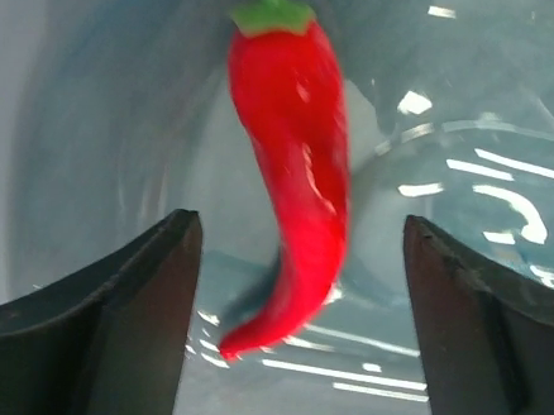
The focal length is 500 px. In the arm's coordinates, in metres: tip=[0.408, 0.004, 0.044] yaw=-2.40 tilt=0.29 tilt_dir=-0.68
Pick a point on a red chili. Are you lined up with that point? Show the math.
Red chili: at (292, 196)
Going straight down, the gripper lands at: (301, 221)
Offset right in the picture: about -0.002 m
Offset up in the picture: about 0.013 m
Picture right, in the arm's axes = (cos(yaw), sin(yaw)) = (cos(-2.40), sin(-2.40)) = (-0.737, -0.675)
Picture up, in the arm's axes = (-sin(yaw), cos(yaw)) = (0.675, -0.737)
Move = offset right * picture right + offset up * picture up = -0.002 * (-0.737, -0.675) + 0.013 * (0.675, -0.737) = (0.010, -0.008) m
Target = tip + move = (0.408, 0.004) + (0.010, -0.008) = (0.418, -0.004) m
Length of the move = sqrt(0.010^2 + (-0.008)^2) = 0.013 m
Lined up (within 0.02 m)? 0.013 < 0.02, so yes
